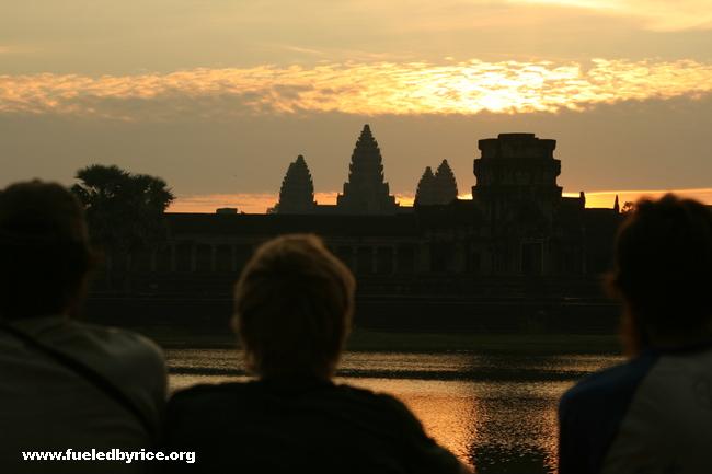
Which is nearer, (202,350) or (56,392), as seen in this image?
(56,392)

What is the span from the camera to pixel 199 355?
7183 cm

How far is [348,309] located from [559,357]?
7076cm

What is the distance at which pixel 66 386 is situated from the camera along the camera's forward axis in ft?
20.4

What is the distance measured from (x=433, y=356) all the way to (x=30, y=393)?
227ft

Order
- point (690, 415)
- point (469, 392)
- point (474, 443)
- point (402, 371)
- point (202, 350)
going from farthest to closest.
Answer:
point (202, 350) > point (402, 371) > point (469, 392) > point (474, 443) > point (690, 415)

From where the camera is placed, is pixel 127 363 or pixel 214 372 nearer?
pixel 127 363

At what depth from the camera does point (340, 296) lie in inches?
247

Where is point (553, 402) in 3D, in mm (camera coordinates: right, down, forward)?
(4285, 3585, 47678)

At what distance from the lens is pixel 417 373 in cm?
5995

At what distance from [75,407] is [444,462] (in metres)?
1.05

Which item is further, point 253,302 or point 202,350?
point 202,350

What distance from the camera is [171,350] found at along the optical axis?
7653cm

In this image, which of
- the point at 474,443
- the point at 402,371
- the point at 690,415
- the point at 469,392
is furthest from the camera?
the point at 402,371

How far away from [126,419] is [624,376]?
1.43 m

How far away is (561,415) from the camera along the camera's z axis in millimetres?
6382

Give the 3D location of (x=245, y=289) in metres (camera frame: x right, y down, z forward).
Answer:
(-0.32, 0.15, 6.32)

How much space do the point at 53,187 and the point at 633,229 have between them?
1725mm

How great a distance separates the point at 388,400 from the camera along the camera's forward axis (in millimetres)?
6210

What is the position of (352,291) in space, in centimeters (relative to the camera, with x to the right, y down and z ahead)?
(-1, 16, 642)

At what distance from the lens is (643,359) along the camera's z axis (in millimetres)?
6327

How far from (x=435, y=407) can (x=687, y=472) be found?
3791 cm

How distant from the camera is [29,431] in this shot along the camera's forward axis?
245 inches
